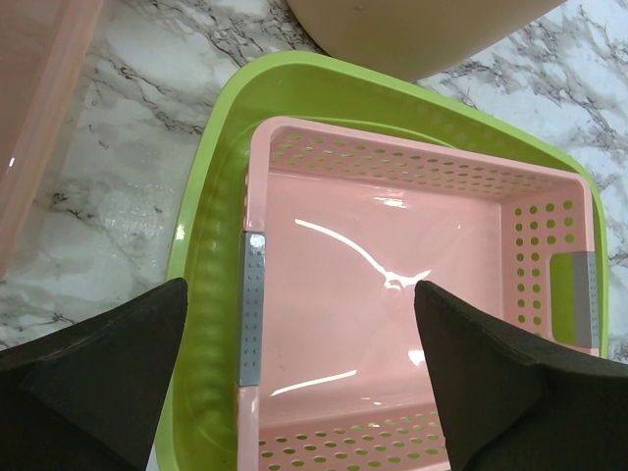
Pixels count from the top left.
Which object lies further away from the lens, the spot at (293, 141) or the pink perforated basket at (392, 294)?
Answer:
I think the pink perforated basket at (392, 294).
depth from camera for the spot at (276, 221)
(in inches)
Answer:
11.7 inches or so.
Does the spot at (538, 192) lie farther from the camera than the green tray at (211, 226)? True or false?
Answer:
True.
